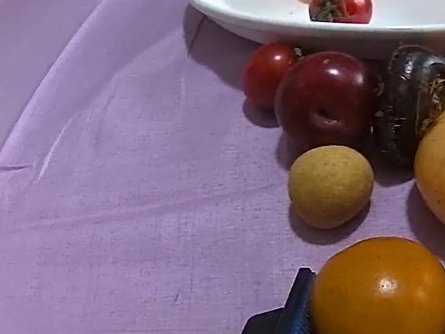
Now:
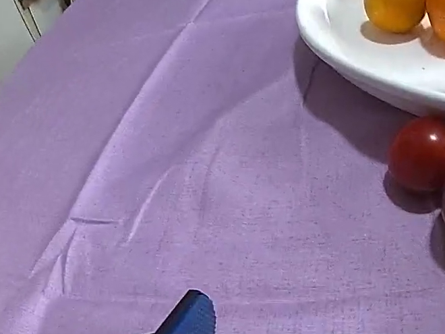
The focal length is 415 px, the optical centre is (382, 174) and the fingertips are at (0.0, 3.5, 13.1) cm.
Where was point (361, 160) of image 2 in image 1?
[227, 91]
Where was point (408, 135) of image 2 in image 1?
[257, 59]
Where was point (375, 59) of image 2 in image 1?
[248, 6]
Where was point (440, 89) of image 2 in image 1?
[294, 22]
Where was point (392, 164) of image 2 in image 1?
[246, 86]
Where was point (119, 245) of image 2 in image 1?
[31, 183]
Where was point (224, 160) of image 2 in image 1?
[117, 104]
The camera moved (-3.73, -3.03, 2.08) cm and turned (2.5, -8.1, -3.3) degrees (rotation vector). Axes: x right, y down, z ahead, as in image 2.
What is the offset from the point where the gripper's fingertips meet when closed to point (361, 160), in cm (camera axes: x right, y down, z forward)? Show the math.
In image 1: (227, 91)
Lens distortion: too large to triangulate
Estimated depth ≈ 18.4 cm
Right of the camera = (x - centre x) * depth / focal length = (361 - 382) * 18.4 / 415 = -0.9 cm
Down from the camera = (y - centre y) * depth / focal length = (160 - 174) * 18.4 / 415 = -0.6 cm
From the fingertips = (right, down, depth) - fingertips = (-0.9, -0.6, 18.4) - (0.0, 3.5, 13.1) = (-0.9, -4.1, 5.3) cm
Is that point where the fingertips would close? no
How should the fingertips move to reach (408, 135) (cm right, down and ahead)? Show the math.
In image 1: (257, 59)
Lens distortion: too large to triangulate
Estimated depth ≈ 15.6 cm
Right of the camera = (x - centre x) * depth / focal length = (408 - 382) * 15.6 / 415 = 1.0 cm
Down from the camera = (y - centre y) * depth / focal length = (135 - 174) * 15.6 / 415 = -1.5 cm
From the fingertips = (right, down, depth) - fingertips = (1.0, -1.5, 15.6) - (0.0, 3.5, 13.1) = (1.0, -5.0, 2.5) cm
Is that point where the fingertips would close? no
